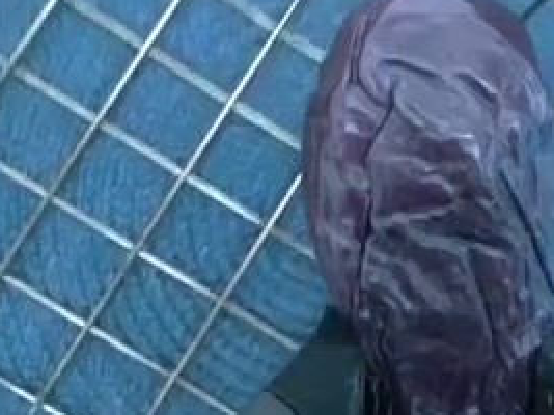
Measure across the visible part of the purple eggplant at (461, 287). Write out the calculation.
Real span ≈ 3.0 cm
Edge pixels: (327, 292), (553, 285)
Span in pixels = √((553 - 327)² + (292 - 285)²) = 226 px
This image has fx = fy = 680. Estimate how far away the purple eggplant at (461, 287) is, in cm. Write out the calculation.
Depth = focal length · real span / span in pixels = 680 · 3.0 / 226 = 9.0 cm
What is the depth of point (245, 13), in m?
0.199
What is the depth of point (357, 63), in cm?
9.0
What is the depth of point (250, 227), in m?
0.200
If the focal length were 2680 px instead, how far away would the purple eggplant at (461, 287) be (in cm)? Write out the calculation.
Depth = focal length · real span / span in pixels = 2680 · 3.0 / 226 = 35.6 cm
